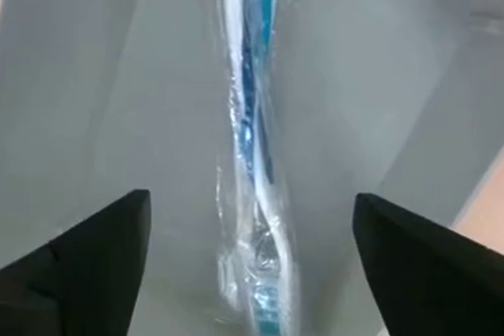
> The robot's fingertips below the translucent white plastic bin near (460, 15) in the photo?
Yes.
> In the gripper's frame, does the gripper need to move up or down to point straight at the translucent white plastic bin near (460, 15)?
In the tool frame, the vertical direction toward the translucent white plastic bin near (460, 15) is up.
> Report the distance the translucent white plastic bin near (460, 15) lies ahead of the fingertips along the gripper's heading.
The along-axis distance from the fingertips to the translucent white plastic bin near (460, 15) works out to 6.9 cm.
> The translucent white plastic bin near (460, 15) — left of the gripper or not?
No.
